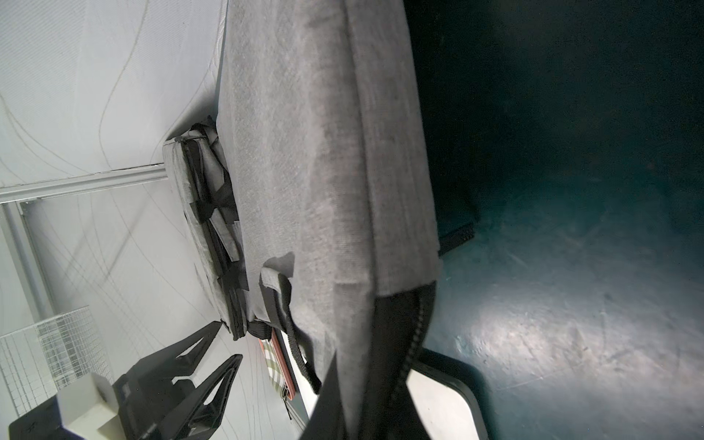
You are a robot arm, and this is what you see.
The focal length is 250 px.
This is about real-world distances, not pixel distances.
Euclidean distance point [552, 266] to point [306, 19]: 13 centimeters
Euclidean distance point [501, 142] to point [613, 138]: 4 centimeters
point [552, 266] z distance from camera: 11 centimeters
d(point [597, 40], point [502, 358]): 14 centimeters
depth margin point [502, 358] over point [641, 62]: 6 centimeters
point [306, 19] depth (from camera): 6 centimeters
